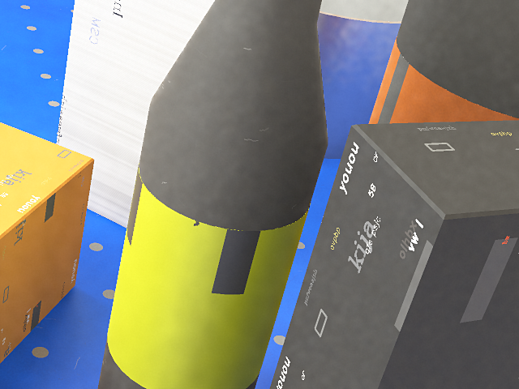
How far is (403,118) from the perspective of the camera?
1.142 ft

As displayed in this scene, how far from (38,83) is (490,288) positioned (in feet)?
1.402

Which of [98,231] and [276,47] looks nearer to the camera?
[276,47]

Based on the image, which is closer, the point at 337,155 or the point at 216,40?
the point at 216,40

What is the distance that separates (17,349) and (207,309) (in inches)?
4.72

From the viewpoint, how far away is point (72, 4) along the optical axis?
0.721 metres

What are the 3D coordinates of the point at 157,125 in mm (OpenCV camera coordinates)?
(-32, -22, 298)

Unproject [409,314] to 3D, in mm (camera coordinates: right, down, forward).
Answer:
(36, 28, 226)

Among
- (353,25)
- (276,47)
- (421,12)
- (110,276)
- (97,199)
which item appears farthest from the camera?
(353,25)

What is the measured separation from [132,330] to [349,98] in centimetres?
28.7

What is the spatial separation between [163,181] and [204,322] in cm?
5.2

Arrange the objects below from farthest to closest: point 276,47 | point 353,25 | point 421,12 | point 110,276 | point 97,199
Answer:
point 353,25 → point 97,199 → point 110,276 → point 421,12 → point 276,47

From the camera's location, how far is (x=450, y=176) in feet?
0.748

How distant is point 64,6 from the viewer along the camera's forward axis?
0.715m

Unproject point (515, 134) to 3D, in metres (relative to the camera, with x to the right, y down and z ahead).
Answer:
(0.069, -0.016, 0.257)

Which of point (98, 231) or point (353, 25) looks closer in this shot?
point (98, 231)

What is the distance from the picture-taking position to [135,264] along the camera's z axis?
1.057 ft

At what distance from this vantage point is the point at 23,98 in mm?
580

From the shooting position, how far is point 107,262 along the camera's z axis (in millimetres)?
461

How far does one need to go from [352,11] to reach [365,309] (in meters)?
0.497

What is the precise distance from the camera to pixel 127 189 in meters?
0.477

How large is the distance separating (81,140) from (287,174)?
210 millimetres

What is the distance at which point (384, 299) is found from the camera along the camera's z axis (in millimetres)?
233
